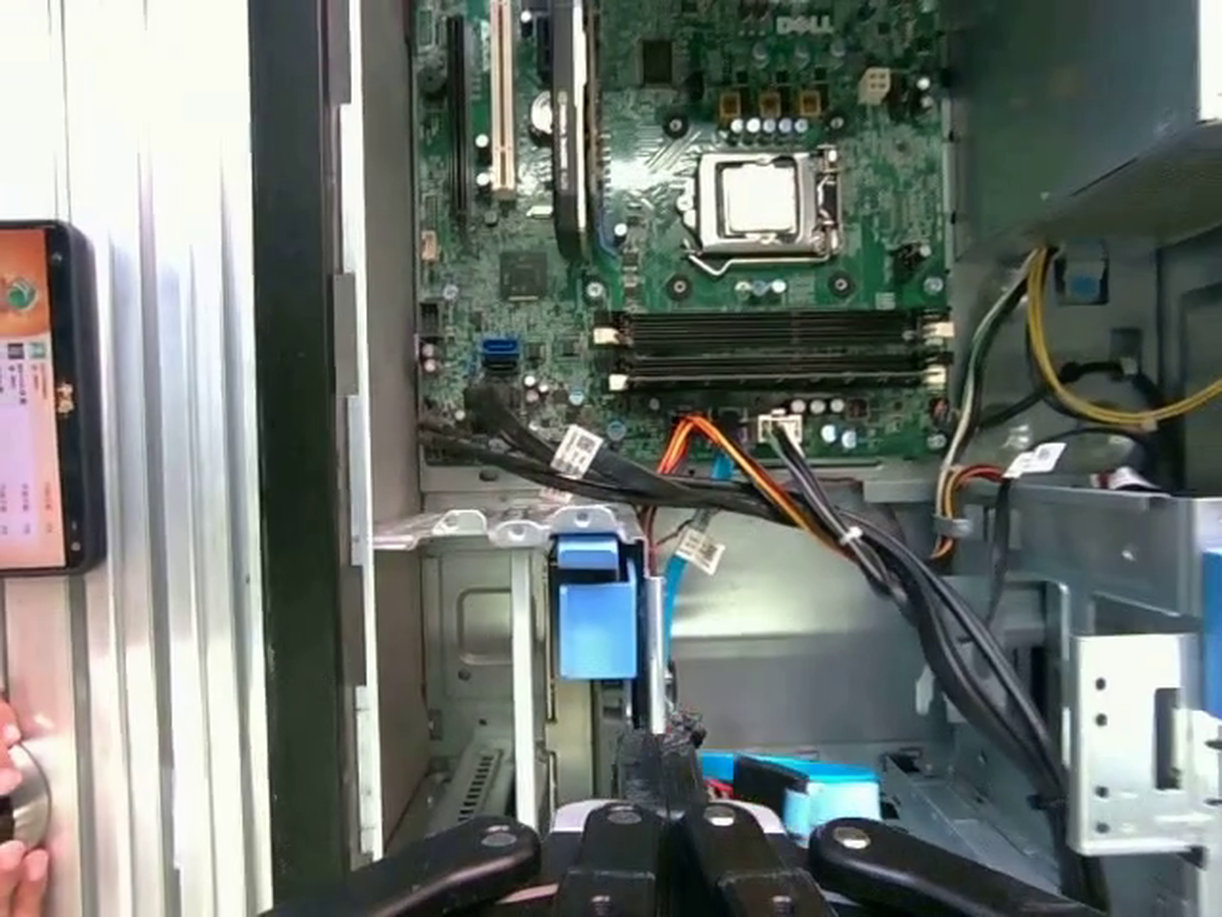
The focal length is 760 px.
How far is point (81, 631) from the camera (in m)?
0.37
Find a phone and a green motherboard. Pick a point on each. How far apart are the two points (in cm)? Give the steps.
Phone: pixel (52, 497), depth ≈ 35.3 cm
Green motherboard: pixel (680, 199), depth ≈ 34.5 cm
Difference in the image plane ≈ 32.6 cm
Depth difference = 35.3 − 34.5 = 0.8 cm
Straight-line distance = √(difference in the image plane² + depth difference²) = √(32.6² + 0.8²) = 32.6 cm
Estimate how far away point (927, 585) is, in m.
0.28
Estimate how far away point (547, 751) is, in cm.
21.7
